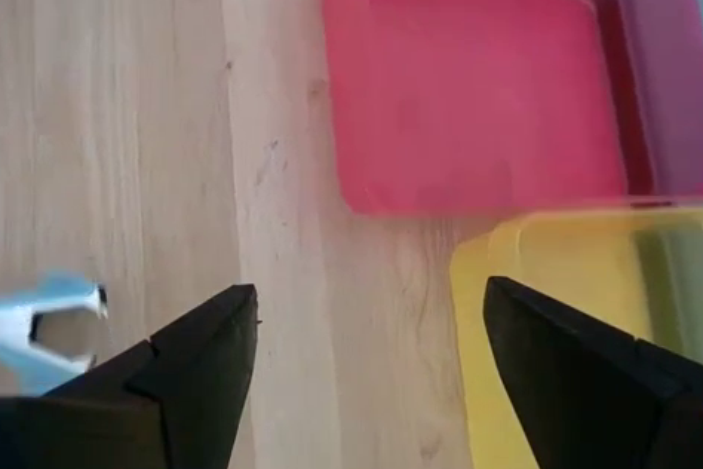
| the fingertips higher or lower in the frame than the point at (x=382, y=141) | lower |
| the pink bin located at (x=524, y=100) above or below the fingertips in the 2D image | above |
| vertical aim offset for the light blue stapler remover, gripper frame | 53 millimeters down |
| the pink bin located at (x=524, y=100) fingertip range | 285 millimeters |
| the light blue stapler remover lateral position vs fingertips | 143 millimeters to the left |
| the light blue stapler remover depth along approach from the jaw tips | 73 millimeters |
